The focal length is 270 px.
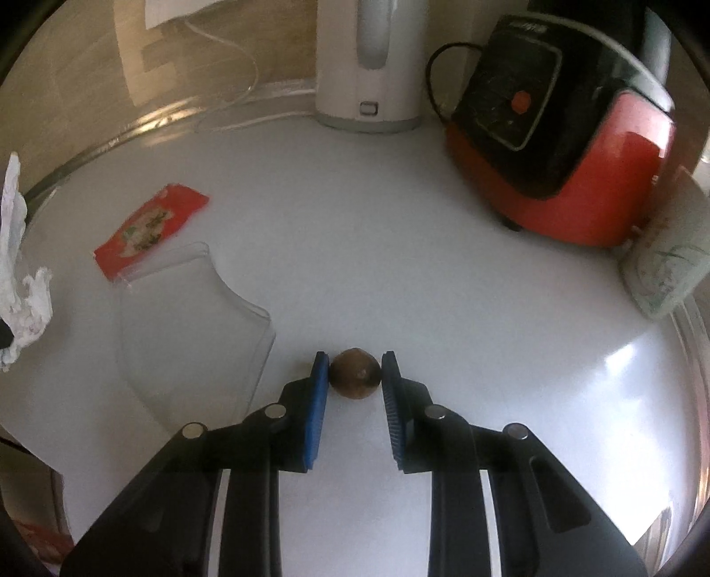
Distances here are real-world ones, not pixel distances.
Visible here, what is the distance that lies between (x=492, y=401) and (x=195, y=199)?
0.901 ft

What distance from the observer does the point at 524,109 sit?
0.138 metres

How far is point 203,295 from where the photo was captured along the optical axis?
0.155 metres

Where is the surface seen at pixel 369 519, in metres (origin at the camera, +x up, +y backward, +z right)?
(-0.101, -0.090, 0.007)

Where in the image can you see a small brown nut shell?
(355, 373)

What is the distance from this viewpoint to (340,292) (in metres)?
0.159

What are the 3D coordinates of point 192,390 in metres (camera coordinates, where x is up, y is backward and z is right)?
(-0.052, -0.121, -0.086)

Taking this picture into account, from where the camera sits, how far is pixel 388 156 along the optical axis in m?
0.255

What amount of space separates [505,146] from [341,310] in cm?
17.6

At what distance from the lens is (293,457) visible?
0.064 m

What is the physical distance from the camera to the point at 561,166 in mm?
133

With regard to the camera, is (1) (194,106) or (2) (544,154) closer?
(2) (544,154)

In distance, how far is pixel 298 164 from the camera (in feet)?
0.793

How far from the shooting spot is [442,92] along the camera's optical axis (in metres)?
0.284

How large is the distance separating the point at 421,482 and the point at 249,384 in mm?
97

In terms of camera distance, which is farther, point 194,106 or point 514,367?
point 194,106

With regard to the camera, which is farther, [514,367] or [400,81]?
[400,81]

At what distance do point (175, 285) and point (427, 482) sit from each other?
0.624 ft
